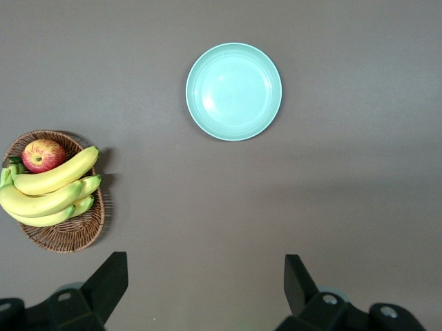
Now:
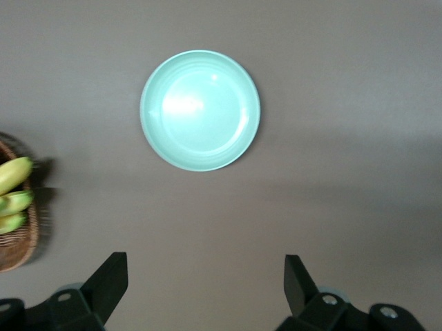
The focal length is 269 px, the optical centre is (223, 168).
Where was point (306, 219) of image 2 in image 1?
[329, 173]
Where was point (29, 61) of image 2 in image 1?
[87, 68]
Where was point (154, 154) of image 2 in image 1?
[197, 134]
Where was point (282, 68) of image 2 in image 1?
[295, 51]
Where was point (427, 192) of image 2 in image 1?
[424, 138]
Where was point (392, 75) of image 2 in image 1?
[383, 47]
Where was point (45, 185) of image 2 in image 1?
[106, 171]
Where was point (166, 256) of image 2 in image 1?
[214, 221]
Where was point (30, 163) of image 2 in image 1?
[97, 151]
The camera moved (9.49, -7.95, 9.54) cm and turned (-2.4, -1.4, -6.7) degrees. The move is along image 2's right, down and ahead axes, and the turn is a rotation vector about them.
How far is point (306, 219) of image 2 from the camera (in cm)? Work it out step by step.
Match in image 1: (329, 173)
Lens distortion: small
With the camera's turn undone = (329, 173) rotated by (2.4, 1.4, 6.7) degrees = (336, 175)
Shift in y = 175 - 219 = -44 px
Pixels from centre = 175 - 168 = 7 px
Depth = (focal length * move down - pixels from centre * move ahead) / shift = (269 * (-7.95) - 7 * 9.54) / (-44) = (-2138.55 - 66.78) / (-44) = -2205.33 / (-44) = 50.1 cm
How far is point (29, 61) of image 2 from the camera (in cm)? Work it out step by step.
Match in image 1: (87, 68)
Lens distortion: small
With the camera's turn undone = (87, 68) rotated by (2.4, 1.4, 6.7) degrees = (106, 41)
Shift in x = 106 - 29 = 77 px
Pixels from centre = 106 - 223 = -117 px
Depth = (focal length * move right - pixels from centre * move ahead) / shift = (269 * 9.49 - (-117) * 9.54) / 77 = (2552.81 - (-1116.18)) / 77 = 3668.99 / 77 = 47.6 cm
